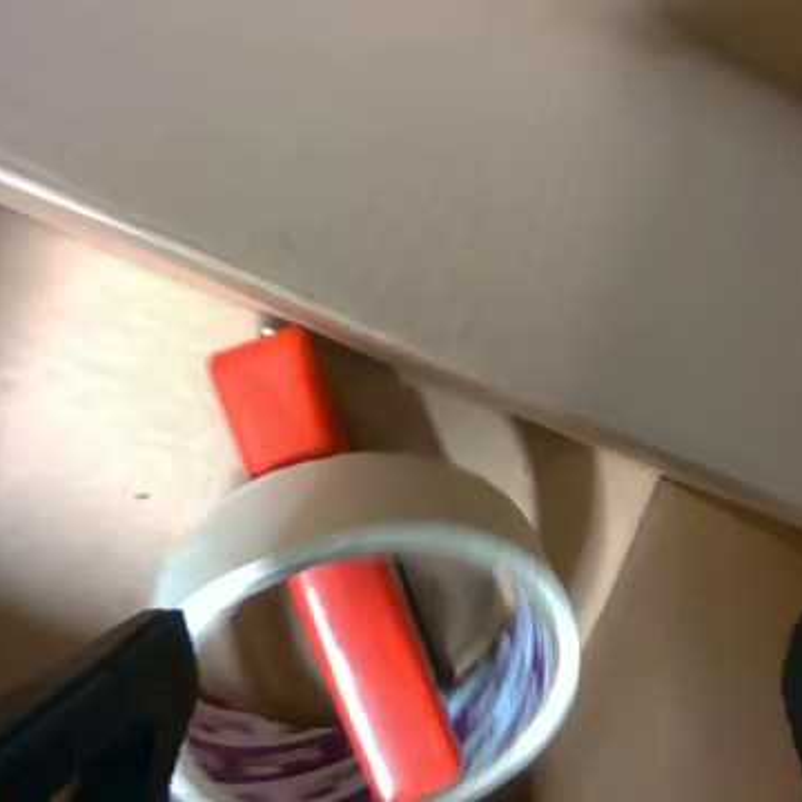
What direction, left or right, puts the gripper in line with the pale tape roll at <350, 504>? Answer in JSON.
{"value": "left"}
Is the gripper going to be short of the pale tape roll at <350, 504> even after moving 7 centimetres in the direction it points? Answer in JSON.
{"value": false}
